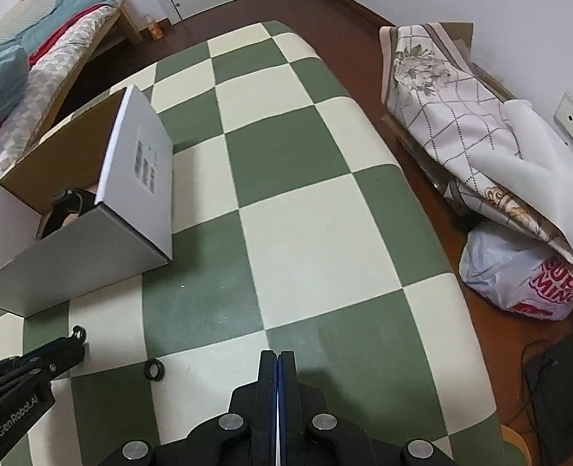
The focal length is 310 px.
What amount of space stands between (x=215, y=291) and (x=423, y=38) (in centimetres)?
67.2

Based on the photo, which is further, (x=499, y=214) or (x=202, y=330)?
(x=499, y=214)

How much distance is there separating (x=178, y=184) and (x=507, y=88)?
78.7 cm

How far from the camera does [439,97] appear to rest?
0.529 metres

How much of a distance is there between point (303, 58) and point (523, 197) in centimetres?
36.9

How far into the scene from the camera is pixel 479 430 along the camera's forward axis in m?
0.107

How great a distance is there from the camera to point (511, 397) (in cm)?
42.5

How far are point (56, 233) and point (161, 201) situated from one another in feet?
0.250

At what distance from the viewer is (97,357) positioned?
0.167 m

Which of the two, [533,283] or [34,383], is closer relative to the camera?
[34,383]

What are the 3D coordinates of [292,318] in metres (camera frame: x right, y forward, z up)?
(0.003, 0.157, -0.044)

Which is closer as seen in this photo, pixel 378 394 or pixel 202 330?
pixel 378 394

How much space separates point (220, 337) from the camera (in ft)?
0.522

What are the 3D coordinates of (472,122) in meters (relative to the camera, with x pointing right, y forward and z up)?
(0.342, 0.473, 0.218)

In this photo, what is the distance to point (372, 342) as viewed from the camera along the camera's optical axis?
14.2cm

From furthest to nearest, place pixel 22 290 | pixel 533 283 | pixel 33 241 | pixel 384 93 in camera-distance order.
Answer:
pixel 384 93 → pixel 533 283 → pixel 33 241 → pixel 22 290

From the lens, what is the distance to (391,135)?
0.802 m

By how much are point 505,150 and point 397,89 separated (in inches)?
9.58

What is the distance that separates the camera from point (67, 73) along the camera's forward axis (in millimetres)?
744

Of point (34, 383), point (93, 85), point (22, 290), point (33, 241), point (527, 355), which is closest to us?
point (34, 383)

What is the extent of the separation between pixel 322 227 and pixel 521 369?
59.2cm

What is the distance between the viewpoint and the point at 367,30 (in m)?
1.162

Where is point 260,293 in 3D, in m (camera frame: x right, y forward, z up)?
(-0.014, 0.167, -0.033)
